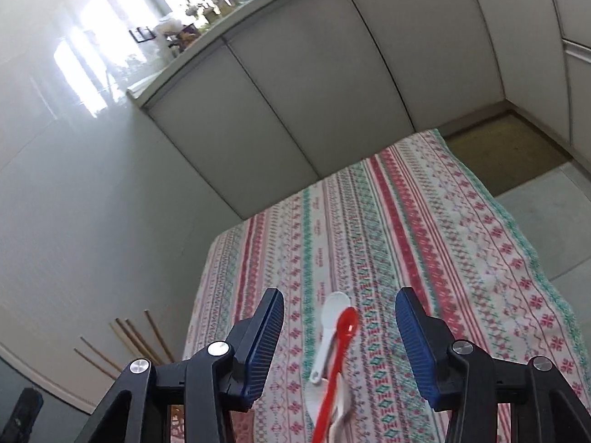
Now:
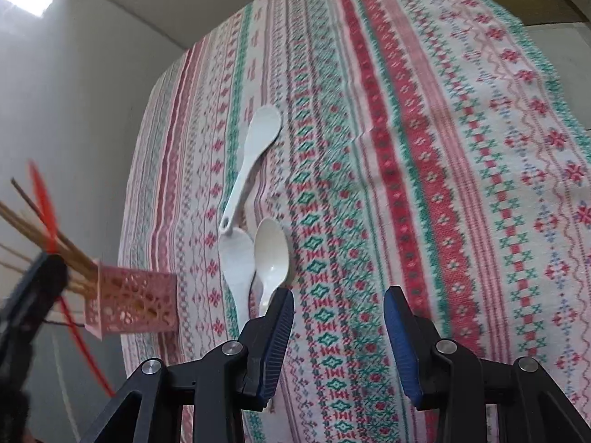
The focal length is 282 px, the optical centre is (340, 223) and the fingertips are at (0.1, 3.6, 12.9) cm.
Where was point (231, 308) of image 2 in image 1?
[313, 435]
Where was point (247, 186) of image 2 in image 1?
[330, 351]
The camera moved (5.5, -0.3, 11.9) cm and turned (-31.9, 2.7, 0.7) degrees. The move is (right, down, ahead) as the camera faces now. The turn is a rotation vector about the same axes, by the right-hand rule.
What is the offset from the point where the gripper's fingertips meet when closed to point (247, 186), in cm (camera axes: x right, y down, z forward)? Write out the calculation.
Same point in image 1: (330, 351)
Lens distortion: small
With the camera's turn undone = (330, 351) rotated by (31.9, -2.7, -0.7) degrees = (318, 186)
Shift in x = 318 - 247 = 71 px
Pixels from centre = 318 - 340 = -22 px
Depth = (focal length · move right - pixels from centre · move ahead) / shift = (282 · 5.5 - (-22) · 11.9) / 71 = (1551 - (-261.8)) / 71 = 1812.8 / 71 = 25.5 cm
Right of the camera ≈ -8.8 cm
Down from the camera ≈ -3.5 cm
From the fingertips = (right, down, depth) - fingertips = (-8.8, -3.5, 25.5) - (0.1, 3.6, 12.9) = (-8.9, -7.1, 12.6) cm
If I closed now, would that point be between the fingertips? no
